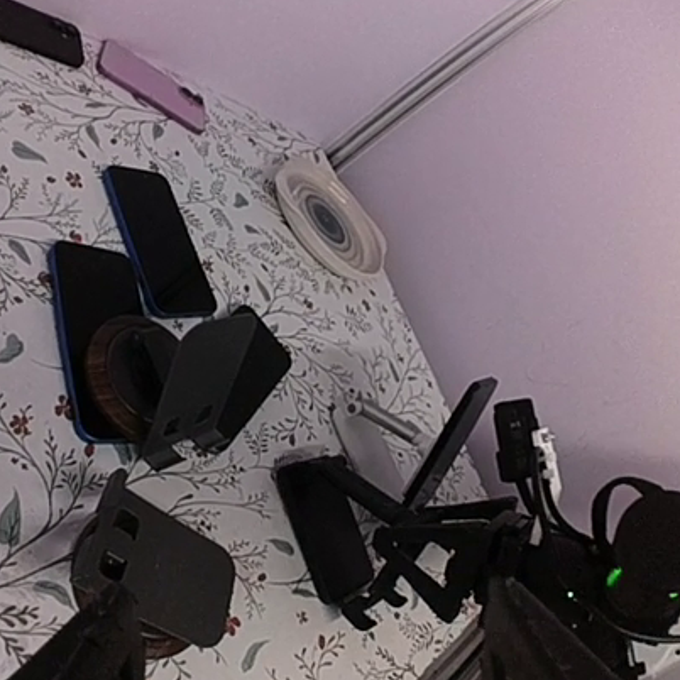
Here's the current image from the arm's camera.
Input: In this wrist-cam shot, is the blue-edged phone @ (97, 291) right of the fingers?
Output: No.
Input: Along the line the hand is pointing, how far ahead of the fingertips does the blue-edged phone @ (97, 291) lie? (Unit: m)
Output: Looks like 0.29 metres.
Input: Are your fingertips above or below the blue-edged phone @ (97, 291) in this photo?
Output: In the photo, the fingertips are below the blue-edged phone @ (97, 291).
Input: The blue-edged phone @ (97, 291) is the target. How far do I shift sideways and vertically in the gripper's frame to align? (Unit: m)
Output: Move the gripper 0.15 metres left and 0.06 metres down.
